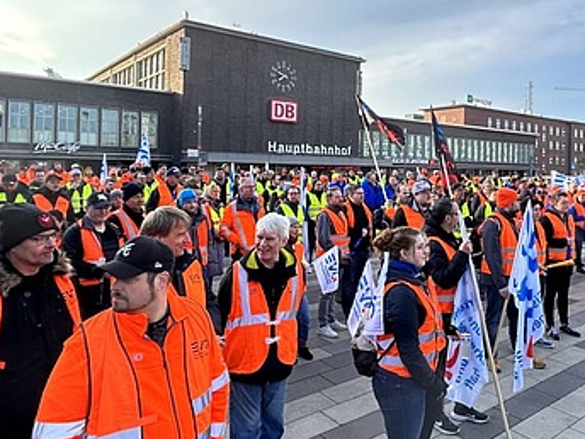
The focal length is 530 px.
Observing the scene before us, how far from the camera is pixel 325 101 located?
56547 mm

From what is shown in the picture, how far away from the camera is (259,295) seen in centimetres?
357

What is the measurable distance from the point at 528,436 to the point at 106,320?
12.8 ft

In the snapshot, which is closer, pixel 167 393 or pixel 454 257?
pixel 167 393

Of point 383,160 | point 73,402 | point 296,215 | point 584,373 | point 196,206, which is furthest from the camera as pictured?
point 383,160

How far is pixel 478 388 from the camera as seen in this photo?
4.37 metres

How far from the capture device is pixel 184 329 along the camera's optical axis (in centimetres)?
230

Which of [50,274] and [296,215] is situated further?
[296,215]

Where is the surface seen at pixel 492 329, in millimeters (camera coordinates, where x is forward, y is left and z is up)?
(6088, -2446, -1345)

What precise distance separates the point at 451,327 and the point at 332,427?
4.83 feet

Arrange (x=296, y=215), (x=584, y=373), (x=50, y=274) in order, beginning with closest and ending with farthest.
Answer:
(x=50, y=274) < (x=584, y=373) < (x=296, y=215)

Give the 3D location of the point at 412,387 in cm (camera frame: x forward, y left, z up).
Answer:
(302, -71, -99)

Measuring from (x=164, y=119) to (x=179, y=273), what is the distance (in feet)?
150

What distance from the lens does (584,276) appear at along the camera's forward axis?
11.5m

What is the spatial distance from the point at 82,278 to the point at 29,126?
4108 cm

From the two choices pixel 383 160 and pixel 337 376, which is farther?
pixel 383 160

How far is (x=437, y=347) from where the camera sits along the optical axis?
3.24 metres

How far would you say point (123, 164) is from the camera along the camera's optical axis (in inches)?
1814

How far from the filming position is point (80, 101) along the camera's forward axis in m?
43.9

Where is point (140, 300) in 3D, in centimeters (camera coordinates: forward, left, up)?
(217, 56, -31)

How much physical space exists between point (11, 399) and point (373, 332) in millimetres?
1744

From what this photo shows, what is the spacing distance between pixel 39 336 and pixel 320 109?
55057mm

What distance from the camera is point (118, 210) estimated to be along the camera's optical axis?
263 inches
